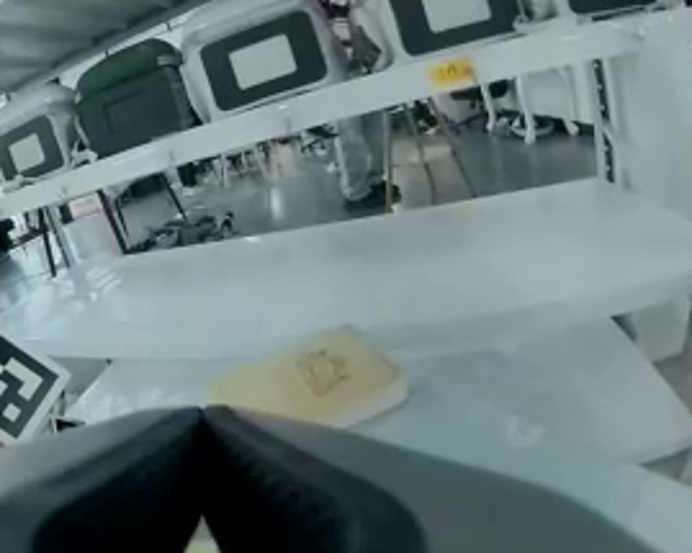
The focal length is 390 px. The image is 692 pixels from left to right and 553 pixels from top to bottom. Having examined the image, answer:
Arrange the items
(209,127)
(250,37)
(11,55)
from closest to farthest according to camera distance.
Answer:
(209,127) → (250,37) → (11,55)

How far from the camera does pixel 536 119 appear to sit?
3429mm

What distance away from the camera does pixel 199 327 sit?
77.4 cm

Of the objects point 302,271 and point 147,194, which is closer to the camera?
point 302,271

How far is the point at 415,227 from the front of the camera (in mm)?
1122

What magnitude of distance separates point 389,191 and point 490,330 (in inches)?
68.26

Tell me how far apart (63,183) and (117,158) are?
145 millimetres

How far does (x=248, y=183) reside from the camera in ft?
13.152

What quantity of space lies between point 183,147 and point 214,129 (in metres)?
0.063

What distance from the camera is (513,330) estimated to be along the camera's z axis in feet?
2.336

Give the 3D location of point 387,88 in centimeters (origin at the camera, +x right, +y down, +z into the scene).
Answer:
(7.0, -26.1, 53.2)

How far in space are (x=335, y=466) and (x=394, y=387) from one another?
423 millimetres

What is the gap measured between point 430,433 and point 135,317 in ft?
2.346

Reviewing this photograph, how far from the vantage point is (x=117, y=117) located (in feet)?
2.381

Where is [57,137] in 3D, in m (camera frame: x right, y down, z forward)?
(-0.682, -0.333, 0.719)

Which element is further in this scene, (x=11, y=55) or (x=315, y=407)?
(x=11, y=55)

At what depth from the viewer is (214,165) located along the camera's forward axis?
3884 millimetres

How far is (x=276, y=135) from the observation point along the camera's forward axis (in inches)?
21.84

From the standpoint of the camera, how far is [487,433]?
1.447 feet

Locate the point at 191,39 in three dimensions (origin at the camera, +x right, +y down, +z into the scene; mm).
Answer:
(-283, -478, 644)

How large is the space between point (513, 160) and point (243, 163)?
264.8 centimetres

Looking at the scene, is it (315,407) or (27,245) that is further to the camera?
(27,245)

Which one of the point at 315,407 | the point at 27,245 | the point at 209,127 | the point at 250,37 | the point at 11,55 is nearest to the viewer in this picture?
the point at 315,407
